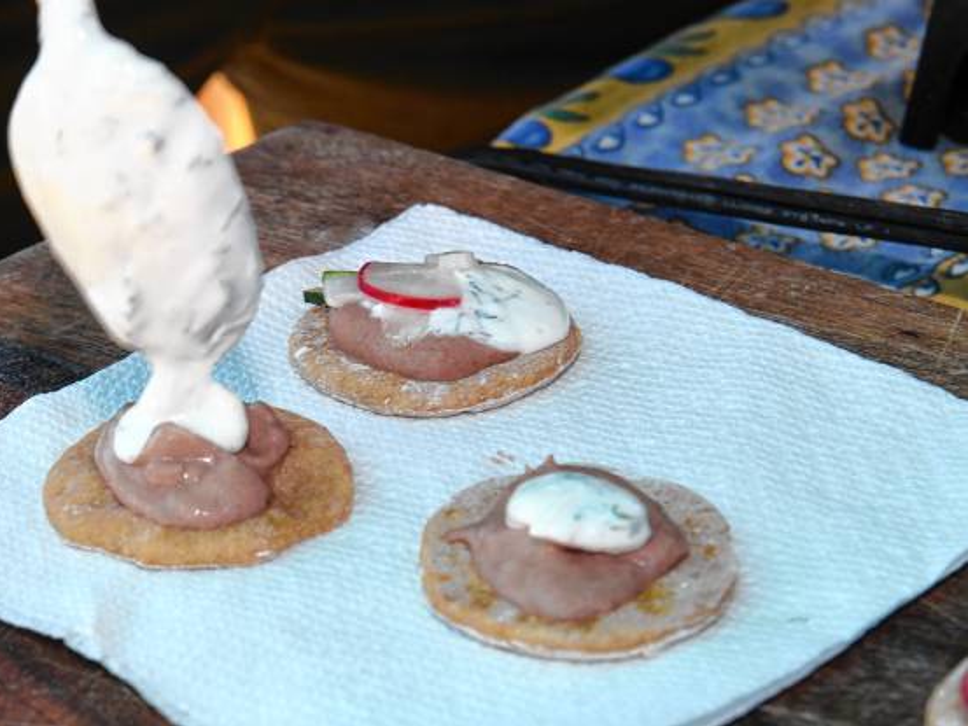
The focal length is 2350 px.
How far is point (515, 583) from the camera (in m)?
0.46
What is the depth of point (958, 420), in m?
0.51
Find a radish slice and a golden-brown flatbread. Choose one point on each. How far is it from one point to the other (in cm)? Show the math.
Radish slice: pixel (405, 286), depth ≈ 54.4 cm
Golden-brown flatbread: pixel (590, 635), depth ≈ 45.2 cm
Difference in the image plane ≈ 8.0 cm
Depth difference = 54.4 − 45.2 = 9.2 cm
Distance = √(difference in the image plane² + depth difference²) = √(8.0² + 9.2²) = 12.2 cm
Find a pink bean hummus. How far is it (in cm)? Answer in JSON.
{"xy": [568, 567], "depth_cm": 45.9}
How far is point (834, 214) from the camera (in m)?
0.60
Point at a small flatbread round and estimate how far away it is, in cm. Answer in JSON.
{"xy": [226, 546], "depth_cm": 48.2}
